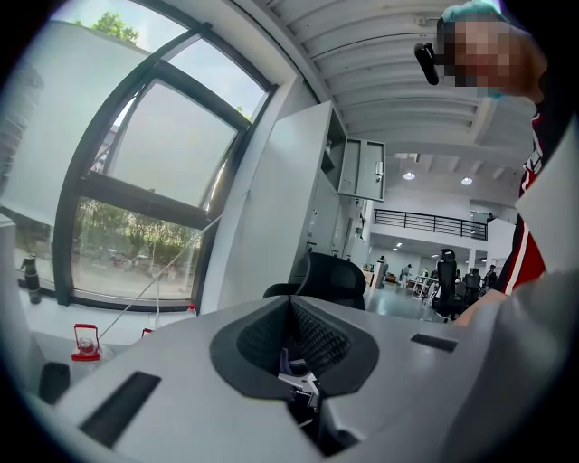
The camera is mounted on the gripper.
Prompt: distance from the spot at (x=296, y=140) to the chair near (x=330, y=278) in mm?
Response: 683

Prompt: From where the camera stands, is the chair near (x=330, y=278) or the spot at (x=277, y=139) closer?
Response: chair near (x=330, y=278)

Prompt: Which has more distance from the camera: the spot at (x=180, y=285) or the spot at (x=296, y=140)?
Response: spot at (x=180, y=285)

